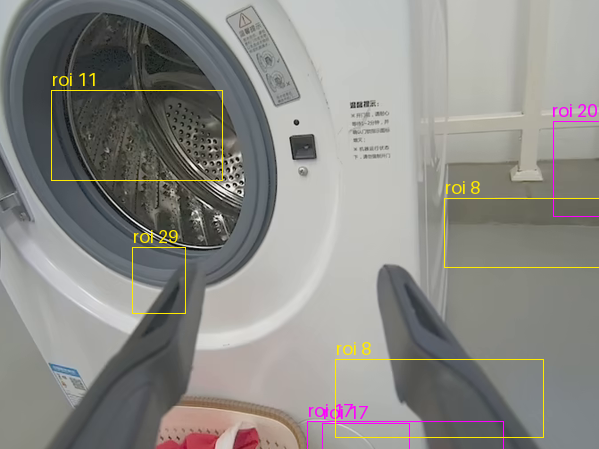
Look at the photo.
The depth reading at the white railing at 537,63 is 0.96 meters.
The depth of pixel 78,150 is 0.58 meters.
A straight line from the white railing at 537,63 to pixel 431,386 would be 1.09 meters long.
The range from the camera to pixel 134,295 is 0.56 meters.
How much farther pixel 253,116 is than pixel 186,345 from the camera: 0.30 meters.
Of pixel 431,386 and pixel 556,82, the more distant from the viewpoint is pixel 556,82.
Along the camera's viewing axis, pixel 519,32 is 0.96 meters out.
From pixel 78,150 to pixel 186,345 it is 0.58 meters.
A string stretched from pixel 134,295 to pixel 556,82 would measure 1.00 meters.
